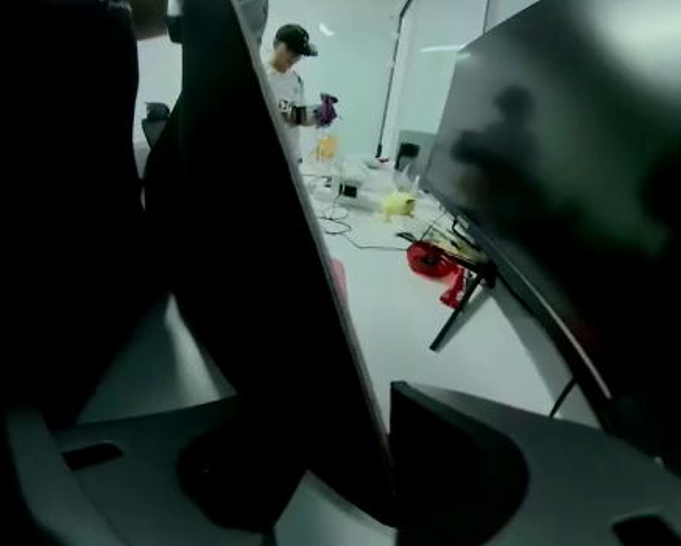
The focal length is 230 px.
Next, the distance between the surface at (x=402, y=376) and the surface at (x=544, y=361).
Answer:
About 23.5 centimeters.
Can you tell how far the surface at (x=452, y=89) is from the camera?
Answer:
About 44.3 centimeters.
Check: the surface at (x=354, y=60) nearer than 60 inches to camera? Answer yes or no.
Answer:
No.
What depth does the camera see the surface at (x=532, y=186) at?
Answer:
About 20.8 centimeters.
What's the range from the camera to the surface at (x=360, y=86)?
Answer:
About 219.6 centimeters.
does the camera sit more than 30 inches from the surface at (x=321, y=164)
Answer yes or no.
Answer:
Yes.
